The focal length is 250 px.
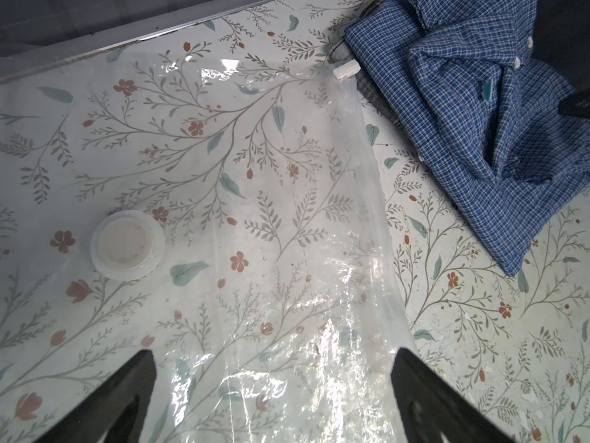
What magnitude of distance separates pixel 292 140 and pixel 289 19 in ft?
0.533

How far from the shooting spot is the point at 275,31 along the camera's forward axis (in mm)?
303

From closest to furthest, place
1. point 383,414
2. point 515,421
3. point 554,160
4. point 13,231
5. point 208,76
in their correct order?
point 13,231 < point 383,414 < point 208,76 < point 515,421 < point 554,160

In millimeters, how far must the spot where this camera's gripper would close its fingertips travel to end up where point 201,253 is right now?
144

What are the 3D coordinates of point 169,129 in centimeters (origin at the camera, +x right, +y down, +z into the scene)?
(-12.4, -8.4, 23.1)

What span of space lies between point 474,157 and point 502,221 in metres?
0.088

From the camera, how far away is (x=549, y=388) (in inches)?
12.04

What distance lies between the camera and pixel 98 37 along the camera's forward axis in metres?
0.236

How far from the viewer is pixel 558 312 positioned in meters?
0.339

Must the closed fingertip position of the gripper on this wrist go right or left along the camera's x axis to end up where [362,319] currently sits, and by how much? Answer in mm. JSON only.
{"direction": "right", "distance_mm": 74}

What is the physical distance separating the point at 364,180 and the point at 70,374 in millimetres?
309

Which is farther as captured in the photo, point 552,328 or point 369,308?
point 552,328

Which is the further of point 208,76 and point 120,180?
point 208,76

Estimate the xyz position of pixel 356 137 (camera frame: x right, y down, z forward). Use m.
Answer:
(0.070, -0.093, 0.301)

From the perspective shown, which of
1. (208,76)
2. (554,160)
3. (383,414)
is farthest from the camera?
(554,160)

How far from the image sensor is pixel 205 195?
0.751 feet

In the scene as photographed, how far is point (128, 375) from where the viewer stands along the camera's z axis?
0.074 meters

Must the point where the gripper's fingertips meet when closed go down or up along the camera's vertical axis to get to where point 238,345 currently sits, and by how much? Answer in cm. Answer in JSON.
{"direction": "down", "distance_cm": 4.9}

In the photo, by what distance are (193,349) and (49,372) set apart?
0.099 metres

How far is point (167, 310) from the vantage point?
19.6cm

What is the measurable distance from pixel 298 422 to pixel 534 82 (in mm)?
452

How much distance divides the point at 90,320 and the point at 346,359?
0.218m

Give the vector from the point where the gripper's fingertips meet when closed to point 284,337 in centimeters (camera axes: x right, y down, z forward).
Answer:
(-0.1, 4.7, 12.8)

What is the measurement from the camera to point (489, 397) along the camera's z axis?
27.7 centimetres

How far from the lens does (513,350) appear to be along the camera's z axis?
30.2 cm

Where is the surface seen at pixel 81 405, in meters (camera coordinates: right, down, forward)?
(-0.059, 0.047, 0.062)

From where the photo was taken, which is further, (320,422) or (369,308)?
(369,308)
